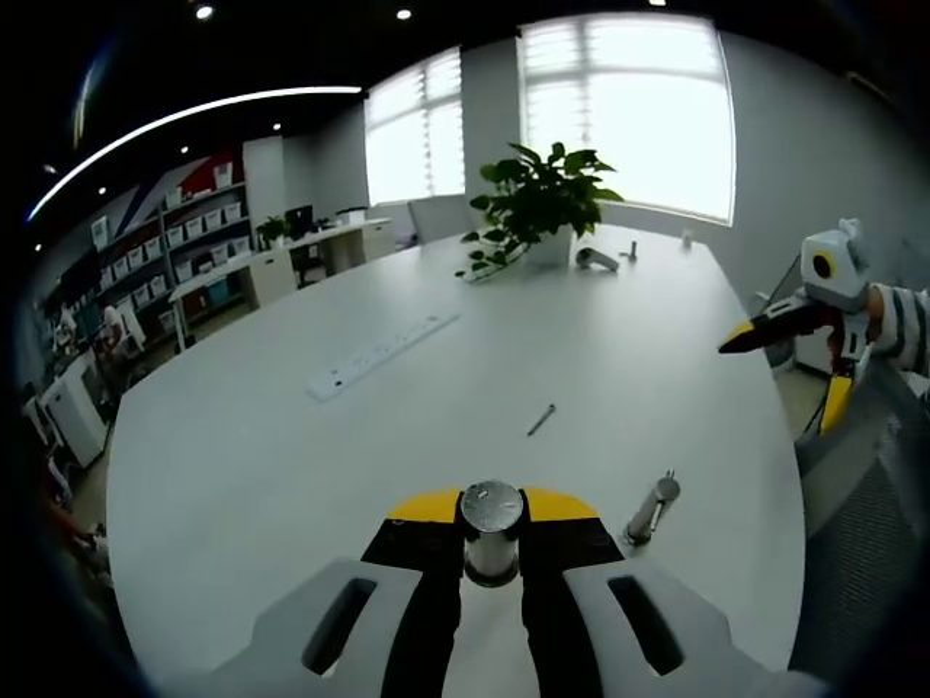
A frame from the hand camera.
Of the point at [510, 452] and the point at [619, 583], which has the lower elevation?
point at [510, 452]
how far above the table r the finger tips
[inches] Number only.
4.6
